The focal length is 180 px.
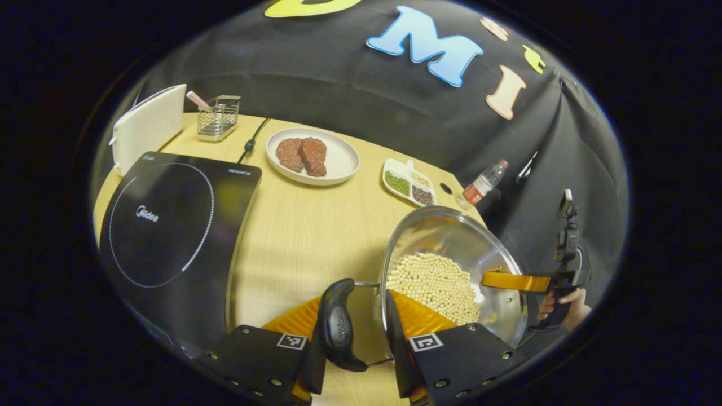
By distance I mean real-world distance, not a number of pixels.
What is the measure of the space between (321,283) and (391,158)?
49.5 cm

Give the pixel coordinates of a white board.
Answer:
[150, 127]

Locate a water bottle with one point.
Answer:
(482, 182)

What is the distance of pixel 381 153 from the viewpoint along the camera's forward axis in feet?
1.87

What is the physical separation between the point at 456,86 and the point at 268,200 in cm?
70.7

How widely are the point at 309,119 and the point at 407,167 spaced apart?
0.36 meters

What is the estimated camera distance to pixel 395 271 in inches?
7.64

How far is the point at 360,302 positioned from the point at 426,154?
66.6cm

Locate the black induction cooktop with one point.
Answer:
(164, 226)

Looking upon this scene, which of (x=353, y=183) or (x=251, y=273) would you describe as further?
(x=353, y=183)

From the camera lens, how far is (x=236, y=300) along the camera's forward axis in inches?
5.83

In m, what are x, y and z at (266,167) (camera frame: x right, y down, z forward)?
(-0.190, -0.091, 0.318)

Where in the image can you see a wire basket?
(218, 116)

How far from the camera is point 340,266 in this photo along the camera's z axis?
24.6 centimetres

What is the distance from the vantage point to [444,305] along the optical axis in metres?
0.18

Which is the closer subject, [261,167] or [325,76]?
[261,167]

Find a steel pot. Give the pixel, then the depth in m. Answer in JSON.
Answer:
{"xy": [451, 237], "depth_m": 0.239}

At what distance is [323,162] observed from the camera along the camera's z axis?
0.36 metres

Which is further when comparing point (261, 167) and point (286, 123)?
point (286, 123)

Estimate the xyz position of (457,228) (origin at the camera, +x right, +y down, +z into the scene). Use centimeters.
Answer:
(14.1, 3.5, 23.6)

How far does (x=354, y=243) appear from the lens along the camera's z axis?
0.937 feet

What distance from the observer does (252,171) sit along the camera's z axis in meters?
0.24
